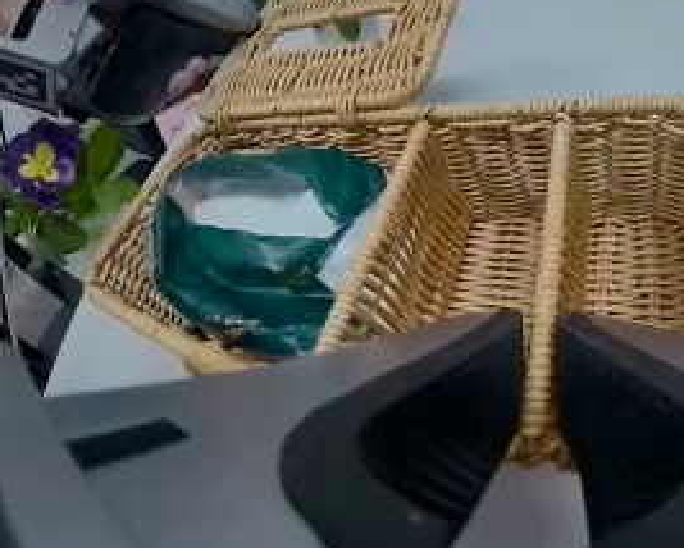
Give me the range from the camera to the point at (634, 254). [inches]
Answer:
That's 6.1 in.
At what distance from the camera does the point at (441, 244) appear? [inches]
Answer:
It's about 7.1 in away.
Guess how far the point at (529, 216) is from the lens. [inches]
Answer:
Around 7.5 in.
